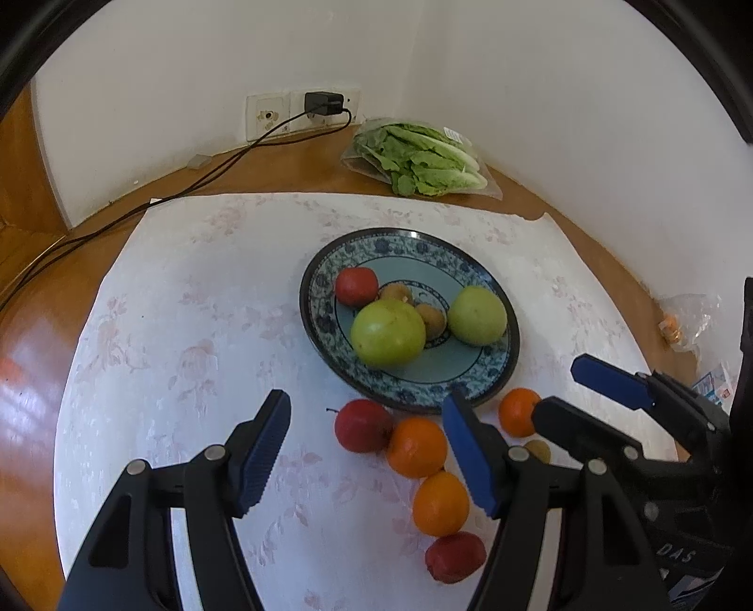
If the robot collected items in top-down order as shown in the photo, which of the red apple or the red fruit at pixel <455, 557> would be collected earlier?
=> the red apple
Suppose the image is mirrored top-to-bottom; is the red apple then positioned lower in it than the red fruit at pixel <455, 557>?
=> yes
